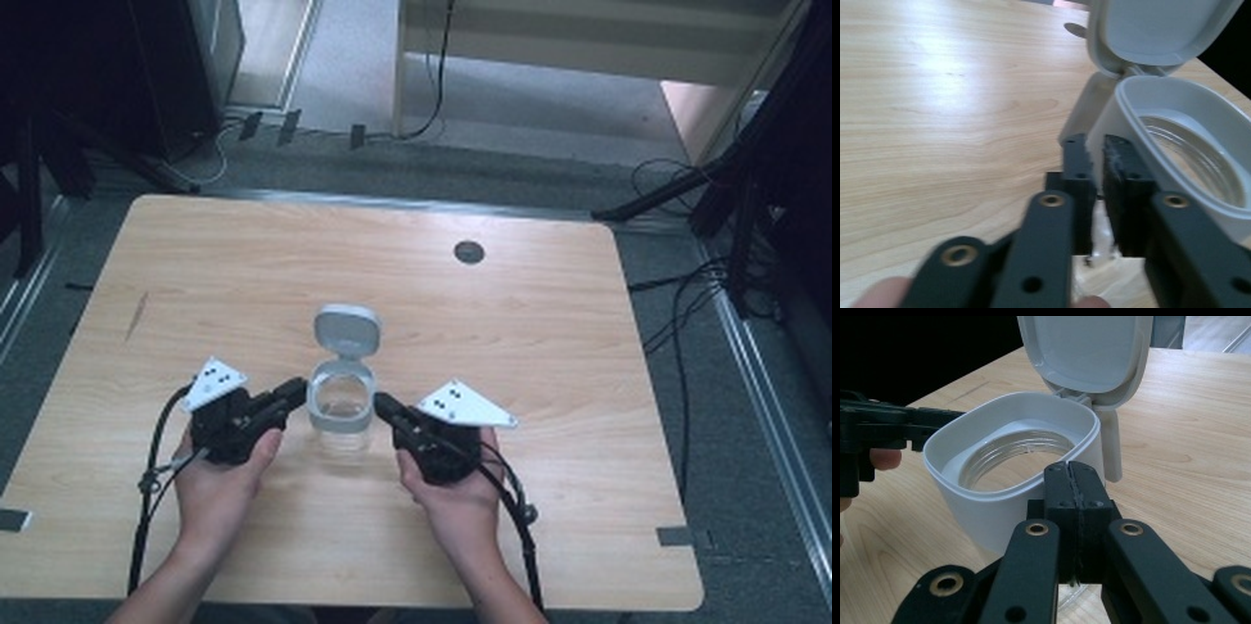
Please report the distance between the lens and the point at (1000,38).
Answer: 335 mm
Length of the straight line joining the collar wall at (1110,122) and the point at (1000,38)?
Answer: 269 mm
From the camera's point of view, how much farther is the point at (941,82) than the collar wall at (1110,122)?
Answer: 137 mm
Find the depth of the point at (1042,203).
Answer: 73 mm
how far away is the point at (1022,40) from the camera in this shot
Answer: 348 mm
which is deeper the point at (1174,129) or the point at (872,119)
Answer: the point at (872,119)
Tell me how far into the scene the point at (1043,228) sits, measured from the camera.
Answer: 64 mm
